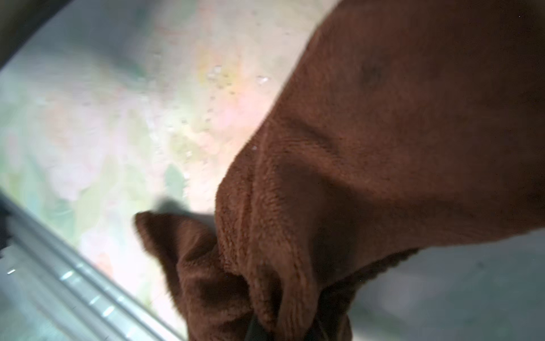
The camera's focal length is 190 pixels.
camera-to-brown cloth @ (383, 148) distance:
80 millimeters
point (447, 112)/point (112, 104) farther from lens:
point (112, 104)
nearer the camera, point (143, 266) or point (424, 145):
point (424, 145)
